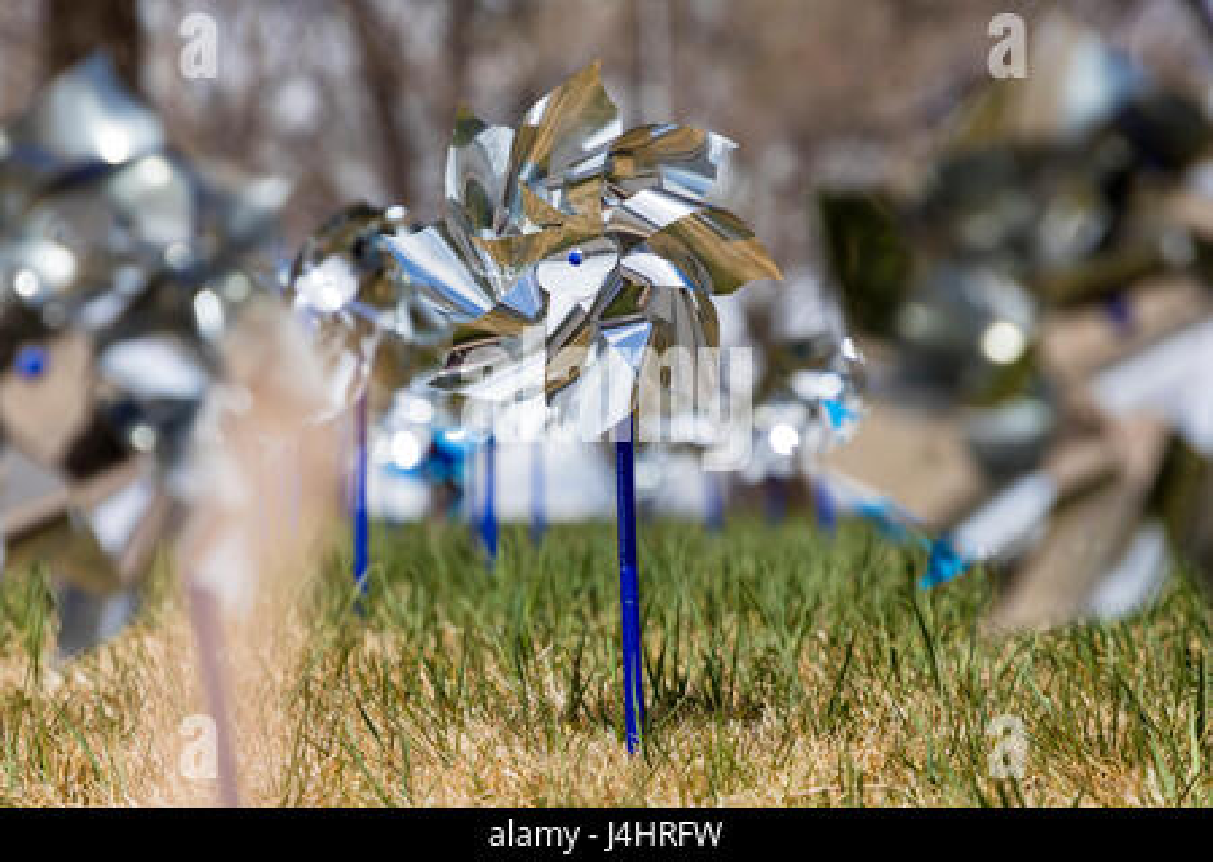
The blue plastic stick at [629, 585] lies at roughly 0.937 meters from the camera.
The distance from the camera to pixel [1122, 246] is 0.855 meters.
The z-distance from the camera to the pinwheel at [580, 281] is 0.922 meters.
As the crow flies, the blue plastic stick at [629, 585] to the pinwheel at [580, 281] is 0.149 meters.
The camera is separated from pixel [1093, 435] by 0.865 meters.
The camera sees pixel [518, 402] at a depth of 0.925 meters.
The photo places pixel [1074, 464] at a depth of 0.863 meters.
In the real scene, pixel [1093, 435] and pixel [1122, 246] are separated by 0.085 meters, point to point.
